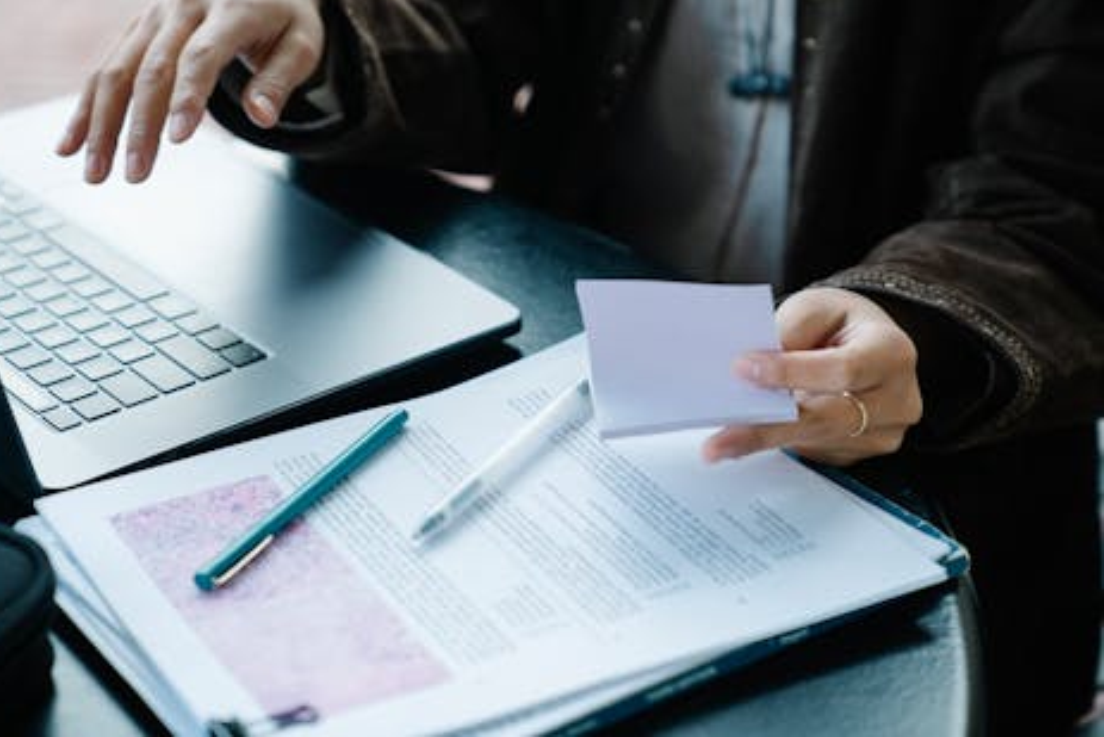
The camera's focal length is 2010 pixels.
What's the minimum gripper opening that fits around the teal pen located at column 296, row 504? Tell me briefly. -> Around 1 cm across.
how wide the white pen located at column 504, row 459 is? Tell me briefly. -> Close to 1 cm.
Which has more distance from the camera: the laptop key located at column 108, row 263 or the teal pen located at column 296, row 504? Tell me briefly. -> The laptop key is further.
